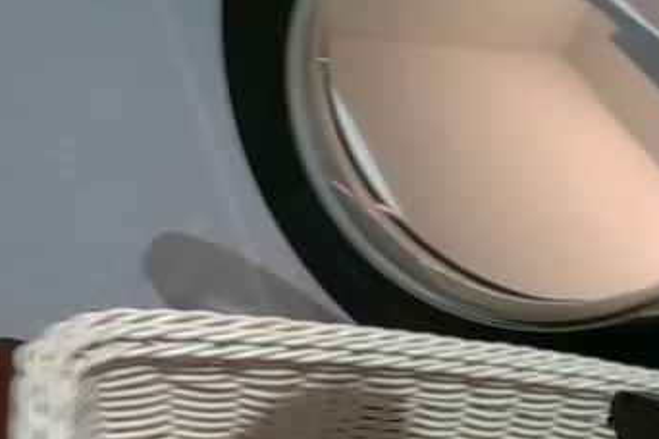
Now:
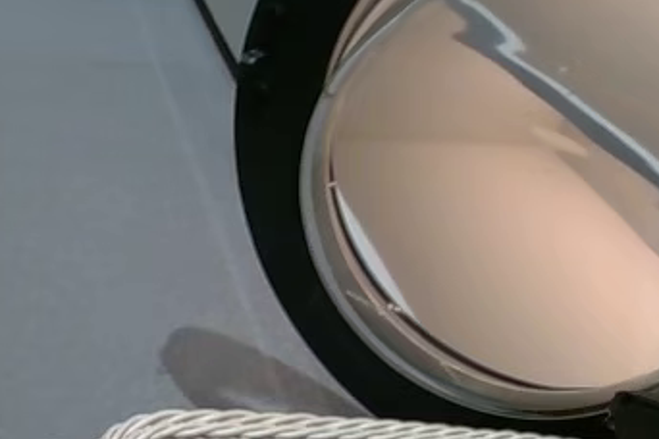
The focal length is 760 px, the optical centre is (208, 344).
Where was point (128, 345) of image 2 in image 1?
[106, 249]
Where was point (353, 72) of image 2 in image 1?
out of view
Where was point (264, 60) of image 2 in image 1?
out of view
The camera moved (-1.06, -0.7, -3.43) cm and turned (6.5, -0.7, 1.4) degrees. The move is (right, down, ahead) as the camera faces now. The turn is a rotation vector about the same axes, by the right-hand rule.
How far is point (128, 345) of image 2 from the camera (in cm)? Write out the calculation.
Same point in image 1: (106, 249)
Lens distortion: small
Without the rotation = (106, 249) rotated by (-6.5, 0.7, -1.4) degrees = (115, 338)
Disparity in x = 115 - 128 = -13 px
Pixels from centre = 115 - 208 = -93 px
Depth = (focal length · move right - pixels from centre · move ahead) / disparity = (760 · (-1.06) - (-93) · (-3.43)) / (-13) = (-805.6 - 318.99) / (-13) = -1124.59 / (-13) = 86.5 cm
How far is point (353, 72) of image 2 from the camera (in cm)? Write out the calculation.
Same point in image 1: out of view, so can't triangulate
Depth ≈ 43.7 cm
